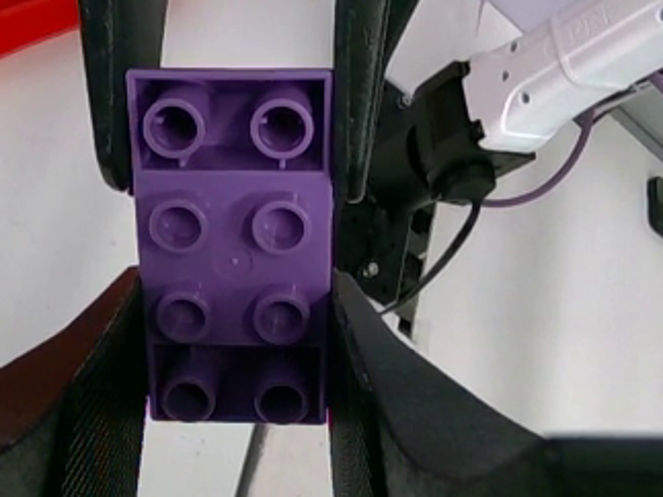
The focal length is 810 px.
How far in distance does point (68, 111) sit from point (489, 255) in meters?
0.412

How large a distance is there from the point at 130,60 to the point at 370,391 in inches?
2.90

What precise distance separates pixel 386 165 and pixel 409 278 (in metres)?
0.099

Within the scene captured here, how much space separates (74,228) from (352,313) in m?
0.397

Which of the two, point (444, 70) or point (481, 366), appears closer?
point (444, 70)

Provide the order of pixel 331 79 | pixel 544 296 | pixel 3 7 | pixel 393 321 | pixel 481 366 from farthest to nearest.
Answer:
1. pixel 544 296
2. pixel 481 366
3. pixel 393 321
4. pixel 3 7
5. pixel 331 79

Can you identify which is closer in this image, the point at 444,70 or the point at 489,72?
the point at 489,72

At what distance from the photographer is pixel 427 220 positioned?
69.7cm

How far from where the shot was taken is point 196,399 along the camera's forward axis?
139mm

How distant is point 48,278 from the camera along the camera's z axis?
466 millimetres

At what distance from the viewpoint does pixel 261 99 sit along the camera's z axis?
12.0 cm

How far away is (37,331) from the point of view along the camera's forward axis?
1.493ft

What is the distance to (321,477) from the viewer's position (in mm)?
553

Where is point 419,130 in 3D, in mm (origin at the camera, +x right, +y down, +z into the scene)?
(63, -85, 579)

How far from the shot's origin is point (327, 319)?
13.3cm

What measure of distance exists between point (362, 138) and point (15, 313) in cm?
37.8

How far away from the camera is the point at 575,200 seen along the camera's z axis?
868 mm

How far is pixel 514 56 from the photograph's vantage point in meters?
0.504

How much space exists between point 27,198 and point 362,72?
39.9 centimetres

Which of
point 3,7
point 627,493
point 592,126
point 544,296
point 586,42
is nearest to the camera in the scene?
point 627,493

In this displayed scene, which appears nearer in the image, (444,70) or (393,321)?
(444,70)

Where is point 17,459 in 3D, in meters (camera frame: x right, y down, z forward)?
(-0.027, 0.018, 0.068)

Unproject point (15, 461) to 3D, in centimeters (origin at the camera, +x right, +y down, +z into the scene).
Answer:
(-2.7, 1.8, 6.8)
